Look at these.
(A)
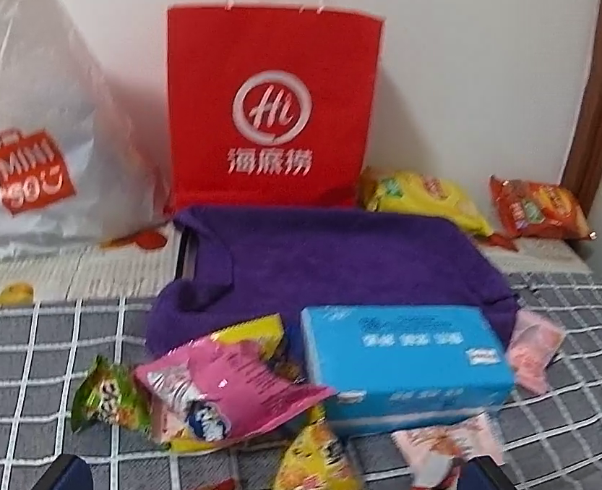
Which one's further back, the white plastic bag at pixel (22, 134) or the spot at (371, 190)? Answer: The spot at (371, 190)
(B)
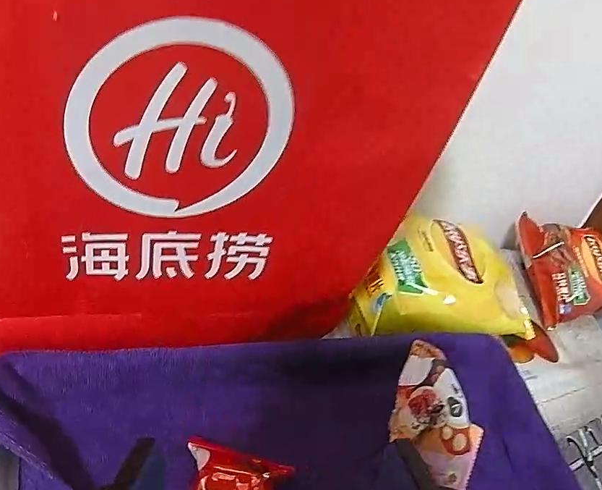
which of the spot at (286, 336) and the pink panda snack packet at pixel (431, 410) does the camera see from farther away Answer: The spot at (286, 336)
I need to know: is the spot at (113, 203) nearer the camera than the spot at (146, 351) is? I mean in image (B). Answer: Yes
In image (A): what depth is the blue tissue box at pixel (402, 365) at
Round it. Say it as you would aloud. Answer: Twenty-nine centimetres
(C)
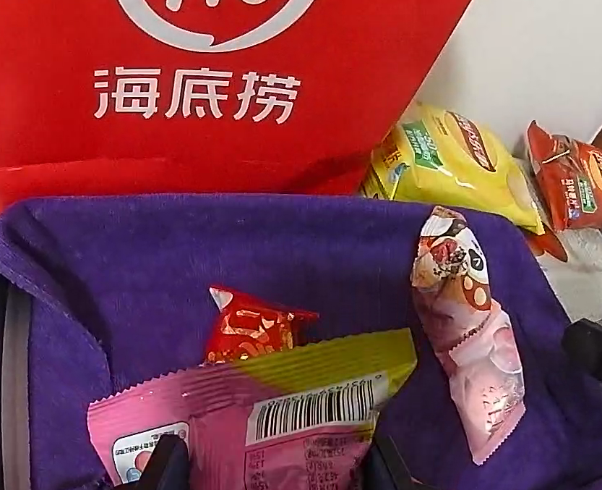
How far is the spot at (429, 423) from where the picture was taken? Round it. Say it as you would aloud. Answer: Twenty-two centimetres
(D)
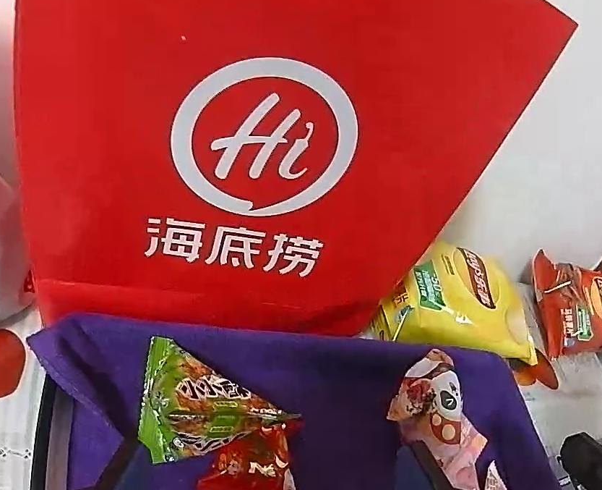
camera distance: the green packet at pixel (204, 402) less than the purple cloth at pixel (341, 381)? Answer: Yes
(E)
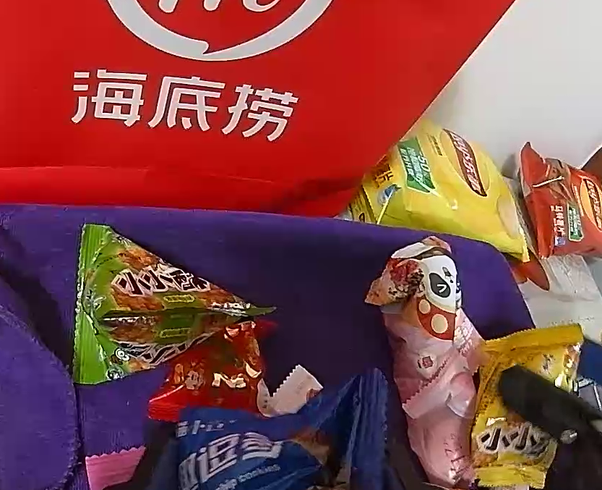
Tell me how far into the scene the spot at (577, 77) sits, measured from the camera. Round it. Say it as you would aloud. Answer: Forty centimetres
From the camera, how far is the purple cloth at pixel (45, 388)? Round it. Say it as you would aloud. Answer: Sixteen centimetres
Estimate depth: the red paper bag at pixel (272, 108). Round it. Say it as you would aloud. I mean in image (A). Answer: Forty-nine centimetres
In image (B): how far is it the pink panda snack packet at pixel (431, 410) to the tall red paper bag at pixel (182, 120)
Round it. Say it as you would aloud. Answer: Eighteen centimetres
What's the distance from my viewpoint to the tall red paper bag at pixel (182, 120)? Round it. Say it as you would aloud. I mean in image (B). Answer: Fifteen centimetres
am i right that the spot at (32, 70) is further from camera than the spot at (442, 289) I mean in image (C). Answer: No
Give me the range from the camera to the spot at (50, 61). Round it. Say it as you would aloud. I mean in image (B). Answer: Twelve centimetres
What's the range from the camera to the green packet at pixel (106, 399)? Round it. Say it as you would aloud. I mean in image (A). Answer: Twenty-six centimetres
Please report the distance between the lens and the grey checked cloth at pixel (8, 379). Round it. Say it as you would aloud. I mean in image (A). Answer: Thirty centimetres
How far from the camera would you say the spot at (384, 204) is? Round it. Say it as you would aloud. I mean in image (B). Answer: Twenty-one centimetres
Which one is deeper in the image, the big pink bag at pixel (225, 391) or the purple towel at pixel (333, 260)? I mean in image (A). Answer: The purple towel
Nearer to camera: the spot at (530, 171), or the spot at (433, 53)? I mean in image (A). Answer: The spot at (433, 53)
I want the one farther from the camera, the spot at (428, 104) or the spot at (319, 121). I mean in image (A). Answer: The spot at (428, 104)
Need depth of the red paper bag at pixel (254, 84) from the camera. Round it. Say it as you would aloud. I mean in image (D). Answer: Eighteen centimetres
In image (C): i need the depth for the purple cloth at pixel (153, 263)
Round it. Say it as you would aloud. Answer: Twenty-two centimetres
